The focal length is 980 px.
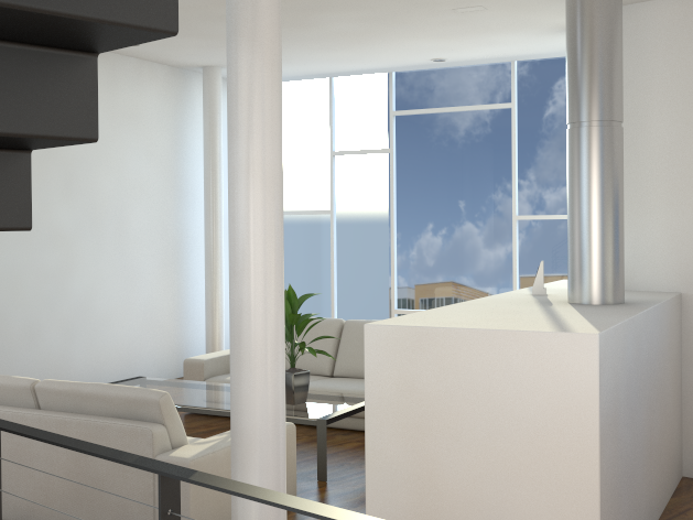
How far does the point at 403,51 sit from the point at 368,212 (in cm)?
158

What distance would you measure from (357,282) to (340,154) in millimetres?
1072

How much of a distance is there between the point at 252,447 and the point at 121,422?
1.18 metres

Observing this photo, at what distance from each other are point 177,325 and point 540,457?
4.95 meters

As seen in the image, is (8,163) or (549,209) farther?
(549,209)

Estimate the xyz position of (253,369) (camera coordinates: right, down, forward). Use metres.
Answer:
(-0.24, 0.29, 2.56)

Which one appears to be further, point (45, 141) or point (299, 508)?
point (45, 141)

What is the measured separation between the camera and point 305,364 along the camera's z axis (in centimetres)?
623

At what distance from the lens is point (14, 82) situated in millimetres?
1690

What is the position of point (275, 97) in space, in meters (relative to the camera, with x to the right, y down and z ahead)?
(-0.19, -0.43, 2.57)

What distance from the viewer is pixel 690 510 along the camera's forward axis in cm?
403

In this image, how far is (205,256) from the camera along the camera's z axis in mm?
7519

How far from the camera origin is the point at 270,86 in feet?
8.37

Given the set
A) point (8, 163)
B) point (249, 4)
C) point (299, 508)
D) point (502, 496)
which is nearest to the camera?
point (299, 508)

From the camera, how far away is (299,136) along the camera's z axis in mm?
8314

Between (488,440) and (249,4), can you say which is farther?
(488,440)

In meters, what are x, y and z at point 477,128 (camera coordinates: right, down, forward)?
(1.02, -1.03, 7.63)

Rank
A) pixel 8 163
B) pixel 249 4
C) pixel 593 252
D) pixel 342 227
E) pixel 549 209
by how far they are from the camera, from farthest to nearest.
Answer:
1. pixel 342 227
2. pixel 549 209
3. pixel 593 252
4. pixel 249 4
5. pixel 8 163

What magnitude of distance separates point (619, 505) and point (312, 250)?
5.32 m

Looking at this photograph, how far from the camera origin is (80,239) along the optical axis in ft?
21.4

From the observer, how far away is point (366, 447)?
321 cm

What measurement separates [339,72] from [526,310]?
4.56 metres

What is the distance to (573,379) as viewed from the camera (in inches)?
115
